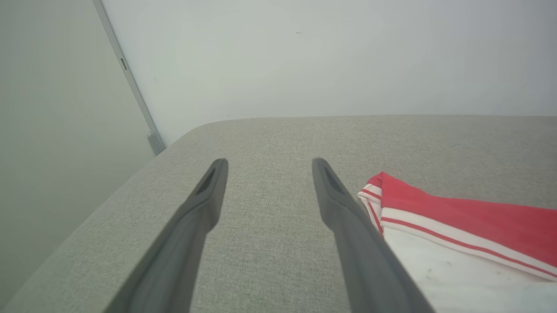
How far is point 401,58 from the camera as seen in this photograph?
0.54 metres

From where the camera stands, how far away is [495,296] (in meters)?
0.14

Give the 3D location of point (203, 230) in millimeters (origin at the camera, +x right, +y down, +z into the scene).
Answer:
(-28, 30, 78)

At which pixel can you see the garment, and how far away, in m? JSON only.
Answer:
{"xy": [457, 213], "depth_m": 0.191}

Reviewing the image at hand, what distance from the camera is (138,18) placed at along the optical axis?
64.1 centimetres

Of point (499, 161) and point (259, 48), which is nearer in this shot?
point (499, 161)

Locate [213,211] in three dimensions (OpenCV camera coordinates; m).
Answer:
(-0.026, 0.025, 0.084)

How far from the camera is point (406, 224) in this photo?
0.19m

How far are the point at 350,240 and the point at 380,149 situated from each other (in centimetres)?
28.9

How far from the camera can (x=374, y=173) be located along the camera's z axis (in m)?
0.28

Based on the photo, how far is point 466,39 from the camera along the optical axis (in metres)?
0.49

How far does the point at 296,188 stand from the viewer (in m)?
0.28

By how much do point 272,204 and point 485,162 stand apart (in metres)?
0.28

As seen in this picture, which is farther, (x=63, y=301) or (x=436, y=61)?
(x=436, y=61)

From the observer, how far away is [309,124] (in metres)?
0.45

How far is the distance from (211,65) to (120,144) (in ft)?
1.41

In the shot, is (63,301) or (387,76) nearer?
(63,301)

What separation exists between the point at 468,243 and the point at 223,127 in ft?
1.53
